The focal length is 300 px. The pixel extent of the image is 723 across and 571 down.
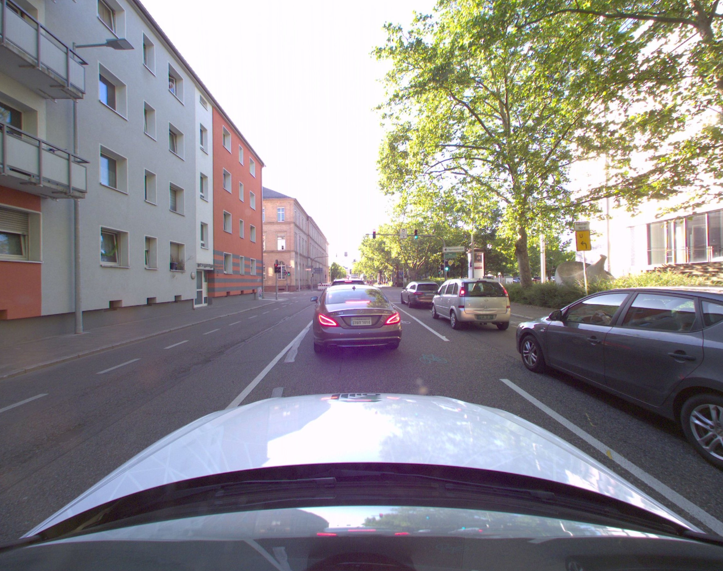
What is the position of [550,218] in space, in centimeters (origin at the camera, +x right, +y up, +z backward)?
(1100, 393, -1815)

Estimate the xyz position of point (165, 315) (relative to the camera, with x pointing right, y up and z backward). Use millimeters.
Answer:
(-8978, -1317, -13464)

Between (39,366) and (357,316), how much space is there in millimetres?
6346

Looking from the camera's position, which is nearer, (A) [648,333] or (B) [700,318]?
(B) [700,318]

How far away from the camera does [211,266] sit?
1679 centimetres

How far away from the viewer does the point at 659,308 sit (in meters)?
3.39

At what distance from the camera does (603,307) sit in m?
3.95

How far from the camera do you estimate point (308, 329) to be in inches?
378

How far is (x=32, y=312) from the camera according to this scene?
770 cm

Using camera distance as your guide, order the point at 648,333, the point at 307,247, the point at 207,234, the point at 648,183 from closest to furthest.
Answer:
1. the point at 648,333
2. the point at 648,183
3. the point at 207,234
4. the point at 307,247

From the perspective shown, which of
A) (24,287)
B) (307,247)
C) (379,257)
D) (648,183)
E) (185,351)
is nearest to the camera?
(185,351)

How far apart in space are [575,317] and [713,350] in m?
1.76

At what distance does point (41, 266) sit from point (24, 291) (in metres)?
0.79

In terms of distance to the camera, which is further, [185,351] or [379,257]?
[379,257]

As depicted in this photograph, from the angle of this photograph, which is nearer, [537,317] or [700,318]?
[700,318]

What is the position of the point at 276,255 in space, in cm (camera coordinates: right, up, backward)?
(-1282, 439, -4418)

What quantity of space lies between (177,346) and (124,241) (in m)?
6.38

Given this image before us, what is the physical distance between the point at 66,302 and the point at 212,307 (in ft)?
30.7

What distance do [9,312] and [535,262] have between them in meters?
64.3

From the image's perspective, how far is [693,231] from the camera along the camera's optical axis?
2067 cm

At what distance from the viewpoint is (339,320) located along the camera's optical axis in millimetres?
5764

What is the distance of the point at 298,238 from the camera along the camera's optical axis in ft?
146

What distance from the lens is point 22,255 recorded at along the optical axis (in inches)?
310
